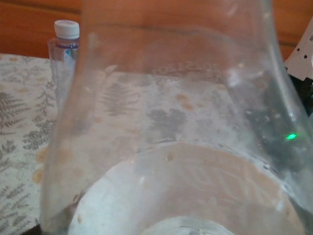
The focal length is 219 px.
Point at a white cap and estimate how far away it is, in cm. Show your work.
Pixel: (66, 28)
Edge pixels: (54, 29), (78, 29)
Span in the image = 78 − 54 = 24 px
Real span ≈ 3.2 cm
Distance = focal length × real span ÷ span in the image = 219 × 3.2 ÷ 24 = 29.2 cm
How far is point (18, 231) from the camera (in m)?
0.249
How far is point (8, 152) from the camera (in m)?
0.332
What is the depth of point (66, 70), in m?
0.336
